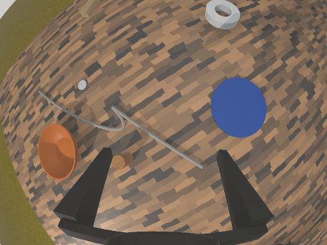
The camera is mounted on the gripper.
| the bowl seen at column 57, row 152 camera range | 252mm |
| the cylinder seen at column 122, row 160-to-block seen at column 89, row 7 depth gap | 53mm |
| which farther the coin seen at column 82, row 85 or the coaster seen at column 238, row 107 | the coin |
| distance camera to point column 48, row 218 | 252mm |
| point column 175, row 76 camera depth | 241mm |
| direct distance the block seen at column 89, row 7–the coaster seen at column 238, row 107 | 356mm |
